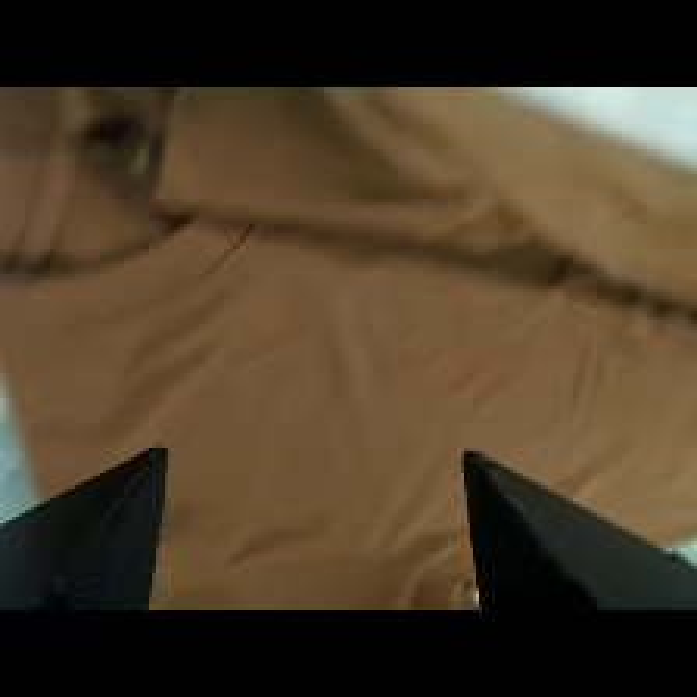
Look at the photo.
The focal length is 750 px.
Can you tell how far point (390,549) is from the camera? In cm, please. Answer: The camera is 40.5cm from point (390,549).
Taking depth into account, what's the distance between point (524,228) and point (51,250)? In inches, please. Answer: Straight line: 9.8in.
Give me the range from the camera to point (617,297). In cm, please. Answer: Around 46.3cm.
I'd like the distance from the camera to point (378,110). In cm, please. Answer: Its depth is about 33.9cm.
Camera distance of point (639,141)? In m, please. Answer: The depth is 0.439m.
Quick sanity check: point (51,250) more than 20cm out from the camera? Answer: yes
